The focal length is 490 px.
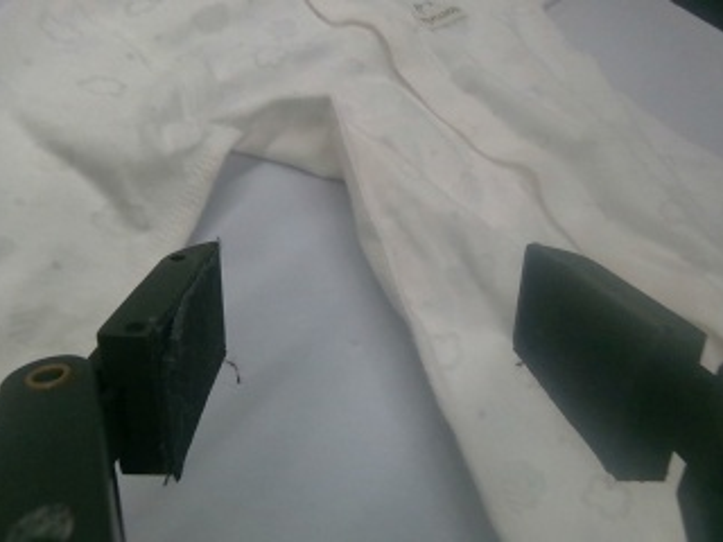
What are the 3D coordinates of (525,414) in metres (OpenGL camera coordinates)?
(0.055, -0.048, -0.169)

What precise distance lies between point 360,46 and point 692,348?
8.08 inches

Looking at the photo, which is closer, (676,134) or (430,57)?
(430,57)

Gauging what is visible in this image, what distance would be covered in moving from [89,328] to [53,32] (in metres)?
0.141

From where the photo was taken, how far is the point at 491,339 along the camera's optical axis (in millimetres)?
181

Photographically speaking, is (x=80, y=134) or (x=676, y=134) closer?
(x=80, y=134)

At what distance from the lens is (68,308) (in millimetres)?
144

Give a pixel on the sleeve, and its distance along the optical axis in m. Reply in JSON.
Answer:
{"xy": [12, 226], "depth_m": 0.151}

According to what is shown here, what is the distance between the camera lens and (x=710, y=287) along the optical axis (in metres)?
0.204

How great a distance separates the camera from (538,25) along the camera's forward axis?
30.6 centimetres

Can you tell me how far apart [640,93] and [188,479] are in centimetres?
31.9

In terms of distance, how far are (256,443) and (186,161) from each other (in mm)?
96

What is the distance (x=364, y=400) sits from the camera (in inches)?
6.20

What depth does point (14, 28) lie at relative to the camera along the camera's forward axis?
193mm

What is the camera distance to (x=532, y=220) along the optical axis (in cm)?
21.6

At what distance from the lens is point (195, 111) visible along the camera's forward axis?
7.32 inches

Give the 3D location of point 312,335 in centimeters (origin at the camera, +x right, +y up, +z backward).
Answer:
(-1.7, -2.2, -16.4)

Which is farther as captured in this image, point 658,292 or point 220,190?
point 658,292
